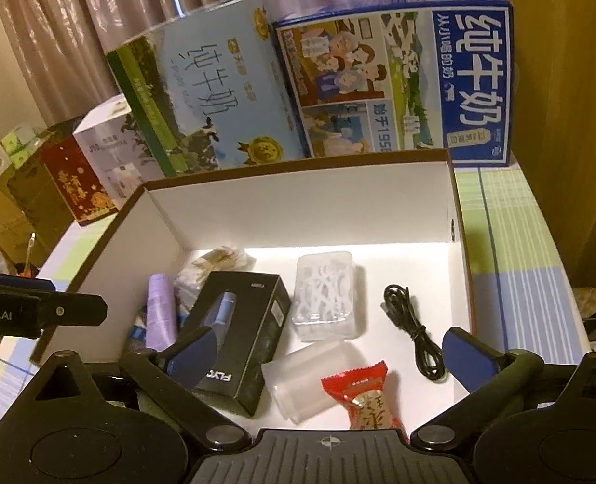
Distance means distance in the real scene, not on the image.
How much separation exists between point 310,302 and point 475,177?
278 millimetres

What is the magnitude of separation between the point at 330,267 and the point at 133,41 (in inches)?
14.08

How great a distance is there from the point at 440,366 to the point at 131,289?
0.328 m

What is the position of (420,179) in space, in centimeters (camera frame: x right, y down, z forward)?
(11.1, -5.8, 31.4)

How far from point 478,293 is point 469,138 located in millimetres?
216

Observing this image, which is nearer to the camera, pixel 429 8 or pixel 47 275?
pixel 429 8

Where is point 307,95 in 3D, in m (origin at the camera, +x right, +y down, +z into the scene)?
(0.010, -0.188, 0.437)

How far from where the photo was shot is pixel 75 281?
0.305 metres

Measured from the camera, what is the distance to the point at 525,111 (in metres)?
0.457

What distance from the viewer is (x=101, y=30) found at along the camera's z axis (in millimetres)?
1171

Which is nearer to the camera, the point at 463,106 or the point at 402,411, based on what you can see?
the point at 402,411

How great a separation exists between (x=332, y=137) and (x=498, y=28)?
26.0 cm

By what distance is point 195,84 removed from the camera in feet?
1.311

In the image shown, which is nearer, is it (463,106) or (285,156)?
(463,106)

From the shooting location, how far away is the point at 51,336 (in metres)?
0.268

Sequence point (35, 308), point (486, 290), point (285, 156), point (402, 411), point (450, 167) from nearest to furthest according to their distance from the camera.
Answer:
1. point (35, 308)
2. point (402, 411)
3. point (450, 167)
4. point (486, 290)
5. point (285, 156)

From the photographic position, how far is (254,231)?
1.361 feet

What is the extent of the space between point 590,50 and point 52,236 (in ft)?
5.065

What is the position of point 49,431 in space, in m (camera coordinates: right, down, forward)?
(-0.048, 0.035, 0.049)

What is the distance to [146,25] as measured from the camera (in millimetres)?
1169

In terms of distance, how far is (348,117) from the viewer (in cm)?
44.5

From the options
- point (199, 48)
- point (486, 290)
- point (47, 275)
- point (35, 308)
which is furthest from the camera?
point (47, 275)

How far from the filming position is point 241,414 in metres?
0.282
